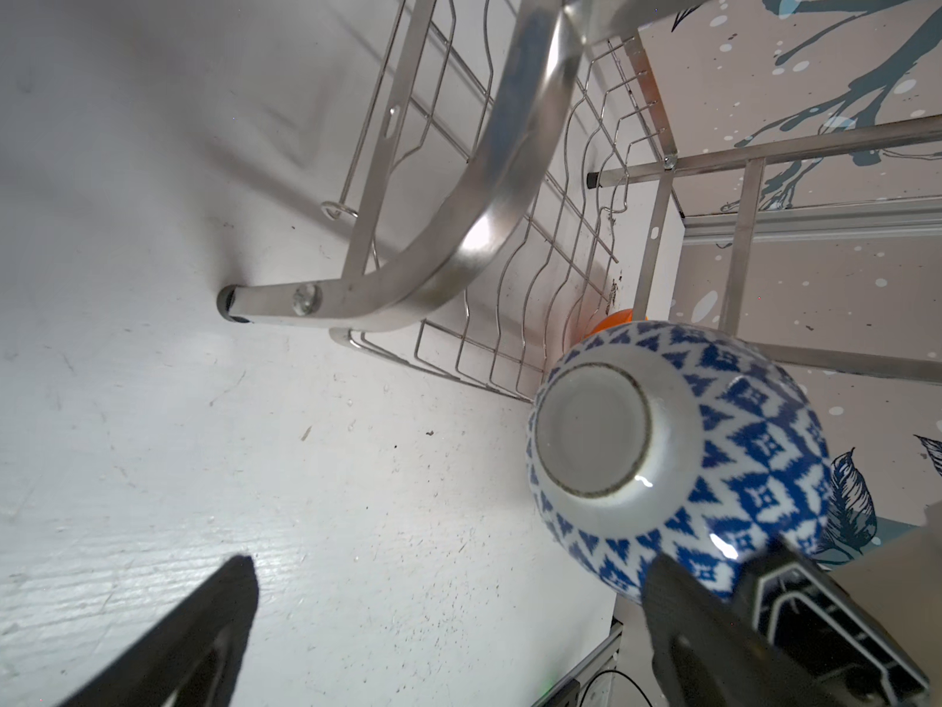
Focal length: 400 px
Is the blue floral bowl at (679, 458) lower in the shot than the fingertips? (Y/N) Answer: N.
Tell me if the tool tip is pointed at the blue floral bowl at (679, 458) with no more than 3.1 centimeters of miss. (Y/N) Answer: N
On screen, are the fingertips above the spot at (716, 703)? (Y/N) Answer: Y.
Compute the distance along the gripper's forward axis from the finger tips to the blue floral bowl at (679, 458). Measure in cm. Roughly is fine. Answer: I'd say 4 centimeters.
